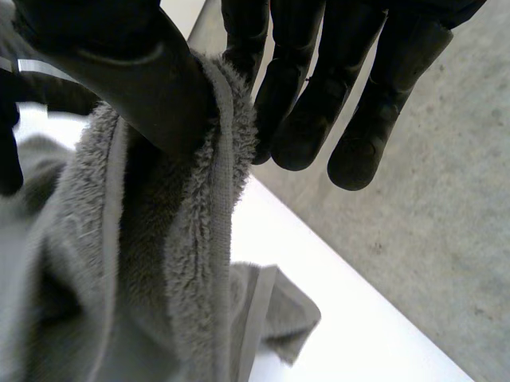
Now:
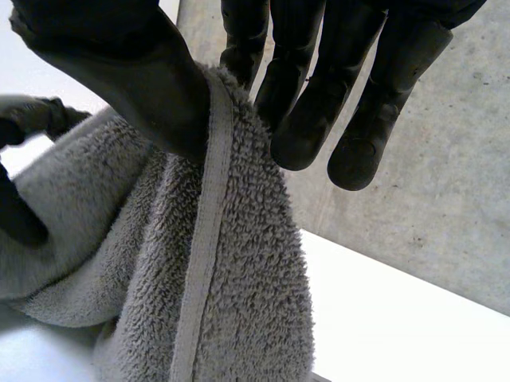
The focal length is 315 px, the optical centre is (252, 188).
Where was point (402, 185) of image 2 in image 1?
[385, 193]
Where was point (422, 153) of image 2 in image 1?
[414, 170]
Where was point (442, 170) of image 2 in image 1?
[426, 192]
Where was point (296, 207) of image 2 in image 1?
[282, 179]
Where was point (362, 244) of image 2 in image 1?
[328, 233]
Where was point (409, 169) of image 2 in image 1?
[397, 181]
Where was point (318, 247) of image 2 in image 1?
[287, 221]
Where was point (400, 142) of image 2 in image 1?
[399, 152]
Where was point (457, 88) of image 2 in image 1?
[472, 119]
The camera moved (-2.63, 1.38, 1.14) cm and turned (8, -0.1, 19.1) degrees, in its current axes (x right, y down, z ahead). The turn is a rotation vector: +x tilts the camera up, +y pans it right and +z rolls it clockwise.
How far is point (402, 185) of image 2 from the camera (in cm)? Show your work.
Same point in image 1: (385, 193)
Lens distortion: small
Without the rotation = (385, 193) rotated by (-8, 0.1, -19.1) degrees = (387, 192)
Disparity in x = 387 - 402 = -15 px
Pixels from centre = 387 - 252 = 135 px
Depth = (focal length * move right - pixels from centre * move ahead) / disparity = (315 * (-2.63) - 135 * 1.14) / (-15) = (-828.45 - 153.9) / (-15) = -982.35 / (-15) = 65.5 cm
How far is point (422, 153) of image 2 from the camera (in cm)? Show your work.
Same point in image 1: (414, 170)
Lens distortion: small
Without the rotation = (414, 170) rotated by (-8, 0.1, -19.1) degrees = (406, 161)
Disparity in x = 406 - 422 = -16 px
Pixels from centre = 406 - 252 = 154 px
Depth = (focal length * move right - pixels from centre * move ahead) / disparity = (315 * (-2.63) - 154 * 1.14) / (-16) = (-828.45 - 175.56) / (-16) = -1004.01 / (-16) = 62.8 cm
